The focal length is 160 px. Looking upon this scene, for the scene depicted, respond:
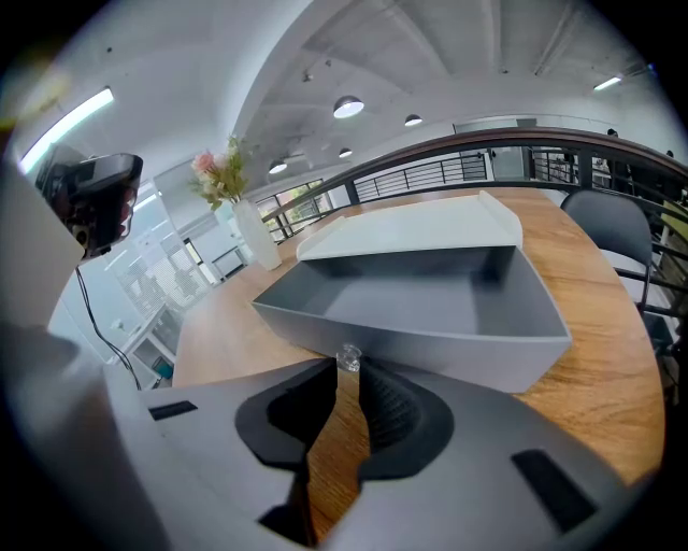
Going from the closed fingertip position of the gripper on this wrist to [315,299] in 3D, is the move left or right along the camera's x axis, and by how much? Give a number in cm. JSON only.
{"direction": "left", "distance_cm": 3.6}

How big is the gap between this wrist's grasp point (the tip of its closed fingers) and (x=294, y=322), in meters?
0.053

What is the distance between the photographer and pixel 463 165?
4358 millimetres

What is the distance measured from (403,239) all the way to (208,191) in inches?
17.32

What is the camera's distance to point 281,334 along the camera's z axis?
0.550ft

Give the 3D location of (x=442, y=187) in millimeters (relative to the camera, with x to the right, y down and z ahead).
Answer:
(482, -453, 691)

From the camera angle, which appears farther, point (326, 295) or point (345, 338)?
point (326, 295)

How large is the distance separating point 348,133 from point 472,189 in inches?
261.65

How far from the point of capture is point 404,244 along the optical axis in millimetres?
144

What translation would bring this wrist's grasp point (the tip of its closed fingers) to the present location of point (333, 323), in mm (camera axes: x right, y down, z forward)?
(-3, -19, 9)

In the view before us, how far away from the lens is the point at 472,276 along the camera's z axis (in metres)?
0.155

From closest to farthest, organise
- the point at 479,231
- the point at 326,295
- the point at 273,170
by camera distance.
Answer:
the point at 479,231, the point at 326,295, the point at 273,170

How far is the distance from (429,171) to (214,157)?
6.993 meters

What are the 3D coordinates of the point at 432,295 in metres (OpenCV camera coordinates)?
(0.089, 0.019, 0.156)

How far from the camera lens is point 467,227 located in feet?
0.417

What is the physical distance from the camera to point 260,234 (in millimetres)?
423

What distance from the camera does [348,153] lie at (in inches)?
212.79

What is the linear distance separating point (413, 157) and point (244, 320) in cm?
96.1

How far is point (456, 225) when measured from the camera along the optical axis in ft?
0.447

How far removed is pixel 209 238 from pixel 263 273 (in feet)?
15.296

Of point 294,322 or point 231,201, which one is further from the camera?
point 231,201

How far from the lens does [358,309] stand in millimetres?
176

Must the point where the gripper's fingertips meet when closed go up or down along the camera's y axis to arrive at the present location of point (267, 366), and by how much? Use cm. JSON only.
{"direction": "down", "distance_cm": 5.9}

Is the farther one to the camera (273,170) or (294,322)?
(273,170)

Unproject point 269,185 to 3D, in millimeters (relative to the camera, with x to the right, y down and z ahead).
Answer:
(-2630, -3102, 4759)

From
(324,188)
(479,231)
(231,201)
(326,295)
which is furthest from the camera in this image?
(324,188)

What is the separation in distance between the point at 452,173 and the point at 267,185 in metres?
6.561
